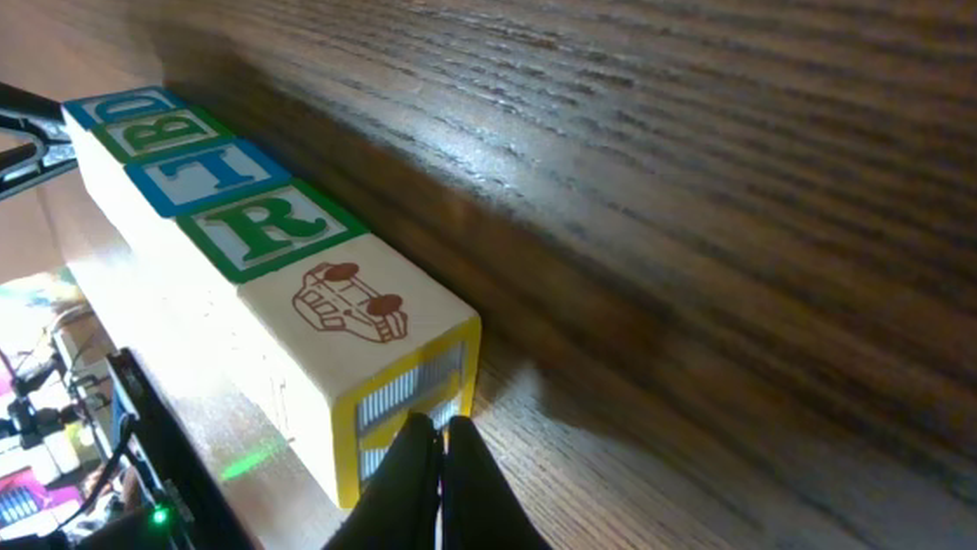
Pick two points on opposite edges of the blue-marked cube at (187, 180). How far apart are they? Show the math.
True size ≈ 2.9 cm
Edges: (143, 192), (269, 160)
Size in the image = √((269 - 143)² + (192 - 160)²) = 130 px
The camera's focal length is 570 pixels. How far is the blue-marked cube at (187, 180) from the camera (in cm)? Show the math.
Distance from the camera = focal length × true size / size in the image = 570 × 2.9 / 130 = 12.7 cm
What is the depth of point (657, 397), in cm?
7.4
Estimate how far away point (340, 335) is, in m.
0.09
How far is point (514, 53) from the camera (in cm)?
7.3
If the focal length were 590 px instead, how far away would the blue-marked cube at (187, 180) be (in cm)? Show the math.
Distance from the camera = focal length × true size / size in the image = 590 × 2.9 / 130 = 13.2 cm
